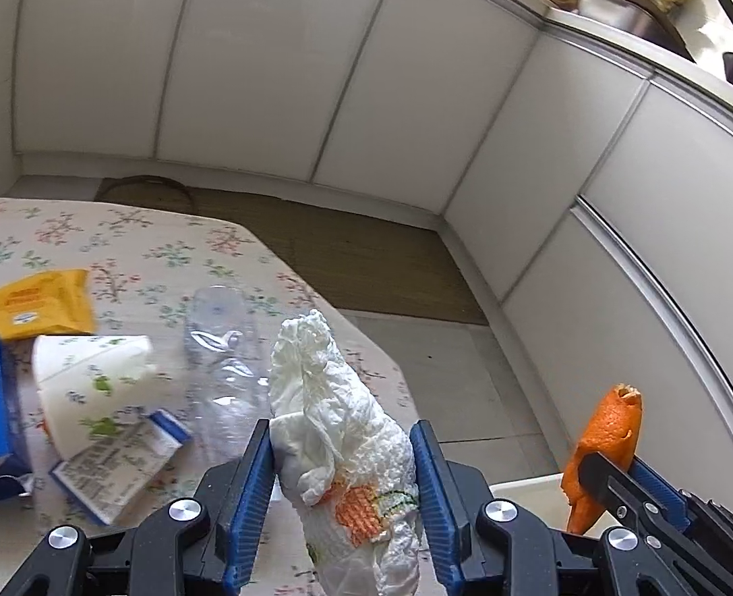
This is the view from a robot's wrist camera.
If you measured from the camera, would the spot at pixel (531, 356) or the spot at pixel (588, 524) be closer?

the spot at pixel (588, 524)

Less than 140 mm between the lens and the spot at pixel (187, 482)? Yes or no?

no

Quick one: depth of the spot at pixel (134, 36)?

647 mm

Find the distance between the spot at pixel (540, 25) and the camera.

820 mm

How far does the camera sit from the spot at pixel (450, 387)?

806 mm

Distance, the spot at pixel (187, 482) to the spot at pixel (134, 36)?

869 mm

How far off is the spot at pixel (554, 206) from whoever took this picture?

804 mm

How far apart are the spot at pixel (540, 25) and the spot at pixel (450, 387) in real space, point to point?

912 mm

